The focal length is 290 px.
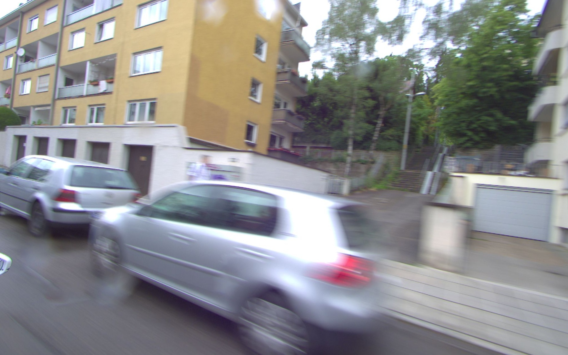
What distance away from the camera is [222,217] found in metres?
3.16

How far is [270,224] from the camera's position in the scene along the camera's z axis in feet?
12.2

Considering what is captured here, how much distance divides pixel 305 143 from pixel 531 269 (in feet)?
88.8

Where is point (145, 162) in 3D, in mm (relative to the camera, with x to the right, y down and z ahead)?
(-5662, -894, 11841)

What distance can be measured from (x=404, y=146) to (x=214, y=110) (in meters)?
17.3

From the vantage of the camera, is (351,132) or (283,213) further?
(351,132)

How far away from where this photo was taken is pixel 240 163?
8955 millimetres

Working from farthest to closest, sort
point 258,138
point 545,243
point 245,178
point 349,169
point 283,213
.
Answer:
point 349,169
point 258,138
point 545,243
point 245,178
point 283,213

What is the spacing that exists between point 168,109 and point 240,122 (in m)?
4.62

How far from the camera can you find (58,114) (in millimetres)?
22813

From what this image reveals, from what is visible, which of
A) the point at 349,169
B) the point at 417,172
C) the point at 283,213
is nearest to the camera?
the point at 283,213

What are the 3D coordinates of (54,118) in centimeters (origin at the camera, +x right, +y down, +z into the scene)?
(-1824, -510, 2309)

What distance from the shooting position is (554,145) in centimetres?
1532

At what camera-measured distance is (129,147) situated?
12.5m

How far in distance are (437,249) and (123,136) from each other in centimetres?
1217

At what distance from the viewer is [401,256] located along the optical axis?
22.3ft

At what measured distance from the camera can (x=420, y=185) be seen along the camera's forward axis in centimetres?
2035

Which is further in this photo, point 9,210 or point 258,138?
point 258,138

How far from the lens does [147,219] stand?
11.6 feet

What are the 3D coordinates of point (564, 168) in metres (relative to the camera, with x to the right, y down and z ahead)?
(13.02, -0.76, 13.61)

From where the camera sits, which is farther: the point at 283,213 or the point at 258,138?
the point at 258,138

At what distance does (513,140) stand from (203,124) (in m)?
24.7

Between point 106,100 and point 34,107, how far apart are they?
475 inches
